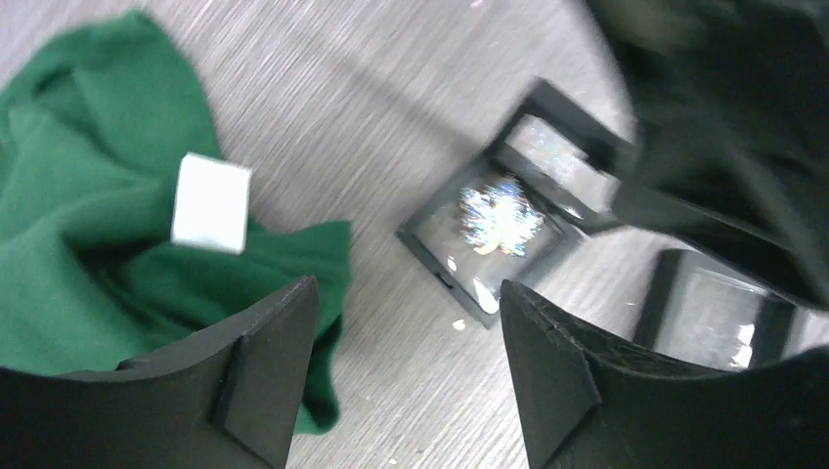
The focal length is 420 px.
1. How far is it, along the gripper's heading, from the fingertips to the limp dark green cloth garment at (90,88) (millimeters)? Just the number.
108
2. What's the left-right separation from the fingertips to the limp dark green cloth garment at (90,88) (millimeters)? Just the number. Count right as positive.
-158
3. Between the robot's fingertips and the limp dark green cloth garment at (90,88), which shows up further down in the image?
the robot's fingertips
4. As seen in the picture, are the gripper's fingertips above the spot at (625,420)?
yes
